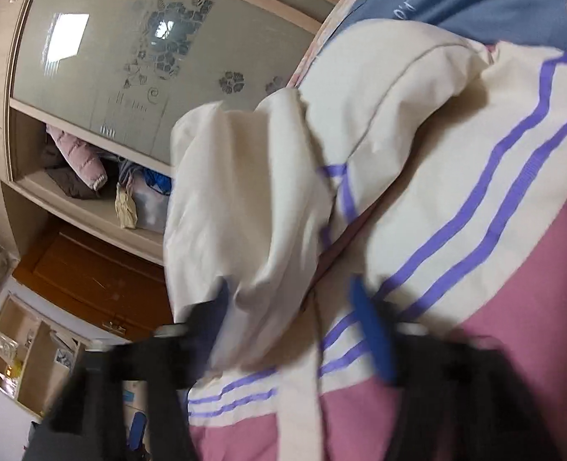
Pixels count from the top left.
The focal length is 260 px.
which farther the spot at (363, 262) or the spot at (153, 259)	The spot at (153, 259).
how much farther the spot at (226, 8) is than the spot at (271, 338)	0.46 meters.
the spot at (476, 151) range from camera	0.09 meters.
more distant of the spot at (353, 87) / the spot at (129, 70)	The spot at (129, 70).
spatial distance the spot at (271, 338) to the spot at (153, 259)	1.40 meters.
